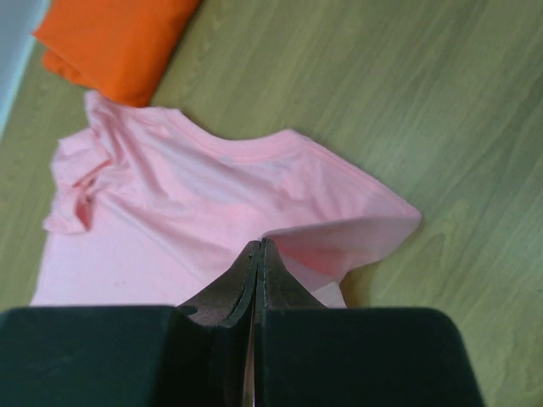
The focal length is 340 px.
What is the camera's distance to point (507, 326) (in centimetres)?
23.3

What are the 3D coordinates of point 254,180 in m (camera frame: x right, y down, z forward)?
(-0.017, -0.025, 0.322)

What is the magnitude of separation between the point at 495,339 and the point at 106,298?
0.397 m

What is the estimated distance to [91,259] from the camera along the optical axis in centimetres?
41.6

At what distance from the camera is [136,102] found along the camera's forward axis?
37.2 centimetres

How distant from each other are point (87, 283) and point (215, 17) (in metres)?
0.349

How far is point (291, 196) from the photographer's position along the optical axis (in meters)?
0.306

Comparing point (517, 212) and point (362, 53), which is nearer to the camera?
point (517, 212)

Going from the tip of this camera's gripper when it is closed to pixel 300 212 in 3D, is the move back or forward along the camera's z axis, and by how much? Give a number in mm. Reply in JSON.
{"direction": "forward", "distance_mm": 152}

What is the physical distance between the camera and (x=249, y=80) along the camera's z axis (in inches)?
12.93

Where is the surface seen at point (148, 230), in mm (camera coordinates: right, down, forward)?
(-140, 27, 377)

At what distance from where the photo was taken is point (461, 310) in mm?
245

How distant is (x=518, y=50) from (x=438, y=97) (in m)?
0.058

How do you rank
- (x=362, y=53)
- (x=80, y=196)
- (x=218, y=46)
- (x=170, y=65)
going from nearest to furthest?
(x=362, y=53)
(x=218, y=46)
(x=170, y=65)
(x=80, y=196)

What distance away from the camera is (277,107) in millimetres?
315

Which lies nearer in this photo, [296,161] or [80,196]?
[296,161]

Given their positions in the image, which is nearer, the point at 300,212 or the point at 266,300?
the point at 266,300

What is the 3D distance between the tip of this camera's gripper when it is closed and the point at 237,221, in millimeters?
183

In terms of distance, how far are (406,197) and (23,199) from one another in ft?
1.695

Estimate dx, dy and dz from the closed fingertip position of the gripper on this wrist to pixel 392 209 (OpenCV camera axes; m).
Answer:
(0.100, -0.017, 0.117)

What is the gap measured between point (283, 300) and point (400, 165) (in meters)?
0.217

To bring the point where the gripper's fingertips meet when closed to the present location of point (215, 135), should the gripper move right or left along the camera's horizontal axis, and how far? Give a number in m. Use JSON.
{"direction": "left", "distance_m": 0.053}

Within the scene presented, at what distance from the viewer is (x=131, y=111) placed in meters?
0.383

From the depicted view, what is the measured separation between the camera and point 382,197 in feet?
0.886

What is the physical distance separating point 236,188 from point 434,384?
308 mm

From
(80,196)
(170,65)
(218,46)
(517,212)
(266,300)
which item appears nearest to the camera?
(266,300)

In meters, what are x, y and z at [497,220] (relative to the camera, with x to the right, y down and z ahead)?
(0.161, 0.010, 0.237)
